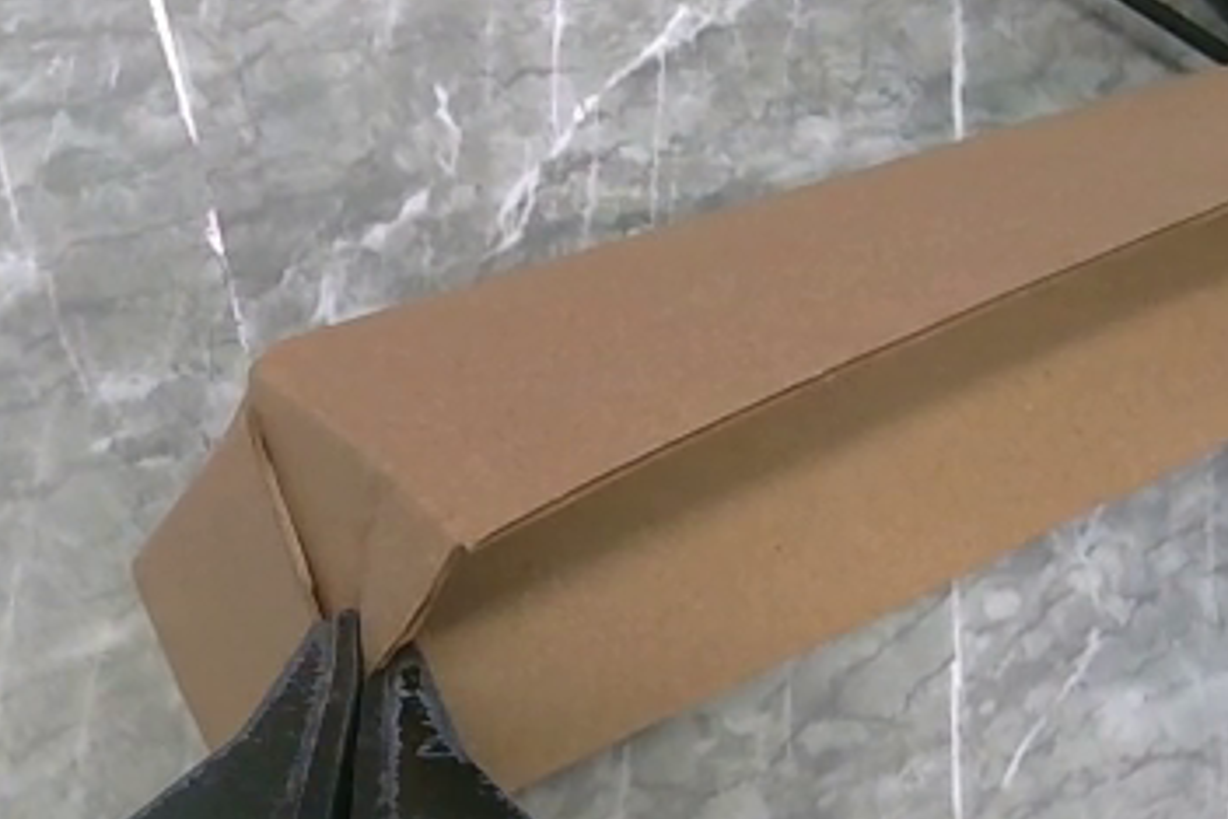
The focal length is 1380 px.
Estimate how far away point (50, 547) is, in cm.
23.4
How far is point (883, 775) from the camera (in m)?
0.278
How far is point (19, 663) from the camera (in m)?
0.228
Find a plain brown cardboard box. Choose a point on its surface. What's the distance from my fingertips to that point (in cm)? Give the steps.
Where the fingertips would meet: at (371, 665), depth: about 14.9 cm
Plain brown cardboard box: at (844, 327), depth: about 15.7 cm
Ahead = object depth - fingertip depth = 15.7 - 14.9 = 0.8 cm
Right of the fingertips: about 5.4 cm
Down from the fingertips: about -3.8 cm
Straight-line distance = sqrt(ahead^2 + right^2 + down^2) = sqrt(0.8^2 + 5.4^2 + (-3.8)^2) = 6.7 cm
